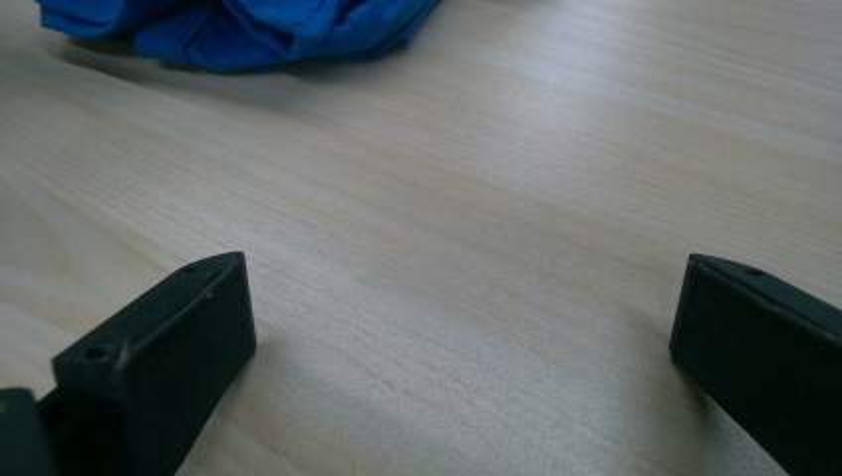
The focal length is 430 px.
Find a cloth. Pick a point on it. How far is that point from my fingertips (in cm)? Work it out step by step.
Where the fingertips would meet: pixel (454, 263), depth ~ 11.2 cm
Cloth: pixel (249, 24), depth ~ 14.1 cm
Forward = object depth - fingertip depth = 14.1 - 11.2 = 2.9 cm
Right of the fingertips ~ -6.5 cm
Down from the fingertips ~ -7.7 cm
Distance = sqrt(forward**2 + right**2 + down**2) = sqrt(2.9**2 + (-6.5)**2 + (-7.7)**2) = 10.5 cm
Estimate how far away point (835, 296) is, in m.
0.103
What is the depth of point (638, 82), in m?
0.151
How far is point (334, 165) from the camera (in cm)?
12.8
